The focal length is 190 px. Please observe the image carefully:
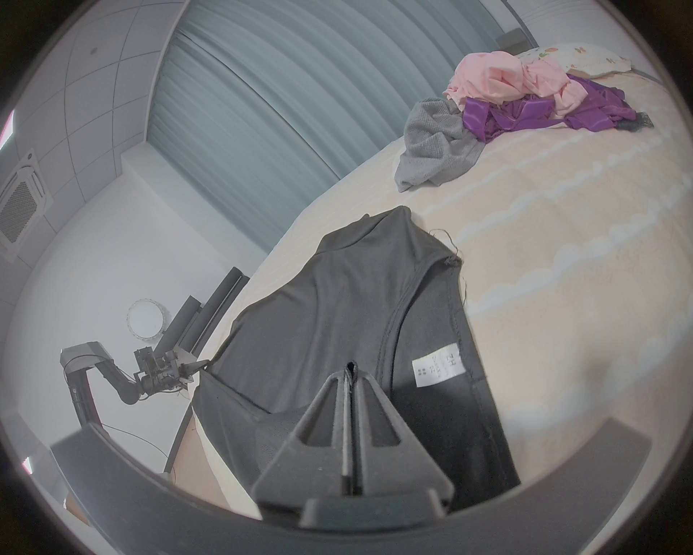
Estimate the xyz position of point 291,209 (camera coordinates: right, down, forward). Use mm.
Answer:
(-605, -758, 1961)

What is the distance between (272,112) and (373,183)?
147.8cm

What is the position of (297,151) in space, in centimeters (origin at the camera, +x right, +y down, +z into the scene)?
(-43.0, -111.1, 144.1)

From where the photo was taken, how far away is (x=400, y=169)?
308mm

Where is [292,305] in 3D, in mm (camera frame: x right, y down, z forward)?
(-92, 48, 319)

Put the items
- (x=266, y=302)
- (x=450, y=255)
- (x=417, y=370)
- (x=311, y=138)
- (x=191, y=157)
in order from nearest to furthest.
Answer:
(x=417, y=370) < (x=450, y=255) < (x=266, y=302) < (x=311, y=138) < (x=191, y=157)

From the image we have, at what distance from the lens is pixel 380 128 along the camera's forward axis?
1135mm

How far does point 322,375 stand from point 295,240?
680mm

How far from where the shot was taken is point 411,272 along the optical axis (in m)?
0.166

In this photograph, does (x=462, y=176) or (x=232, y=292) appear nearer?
(x=462, y=176)

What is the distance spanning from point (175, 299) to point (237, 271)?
2.864ft

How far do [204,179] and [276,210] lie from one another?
109.6 centimetres

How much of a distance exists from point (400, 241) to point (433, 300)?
0.090 metres

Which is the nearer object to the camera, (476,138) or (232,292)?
(476,138)

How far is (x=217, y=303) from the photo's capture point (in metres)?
1.989

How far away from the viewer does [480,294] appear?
116 millimetres

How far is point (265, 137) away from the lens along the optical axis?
139.0cm

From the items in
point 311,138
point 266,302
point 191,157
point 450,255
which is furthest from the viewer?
point 191,157

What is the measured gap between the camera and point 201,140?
1.430 metres

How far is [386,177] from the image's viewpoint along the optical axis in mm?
468

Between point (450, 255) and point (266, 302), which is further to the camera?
point (266, 302)

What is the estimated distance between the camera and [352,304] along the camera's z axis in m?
0.202

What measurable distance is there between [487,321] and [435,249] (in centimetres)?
7.6
